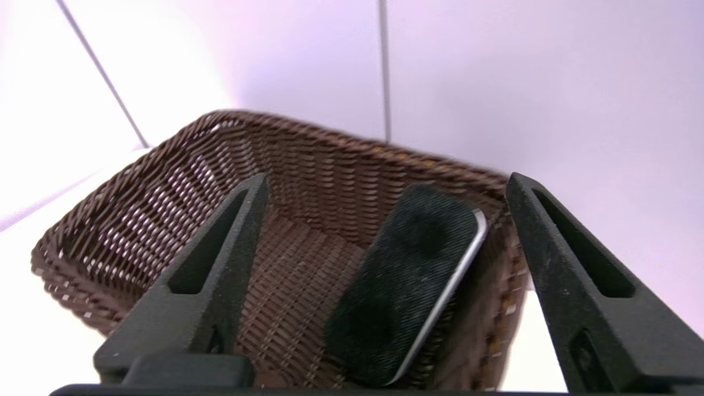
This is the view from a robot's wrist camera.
In the real scene, the dark brown basket @ [330, 140] and point [75, 250] are separated by 19.8cm, point to point.
In the depth comparison of point [568, 60] and the dark brown basket @ [330, 140], the closer one is point [568, 60].
The distance from the camera to the eraser @ [407, 286] is 22.2cm.
Measured in 3D, the distance from the eraser @ [407, 286] to point [325, 244] is 12.9cm.
Between point [196, 197] and point [375, 276], the greater distance from the camera belongs to point [196, 197].
The camera's distance to point [325, 244] comes out to 33.6cm.
By my estimate, point [12, 283] is 34.9cm from the camera.
The direct distance between point [631, 203] and point [375, 276] works out to 15.5cm.
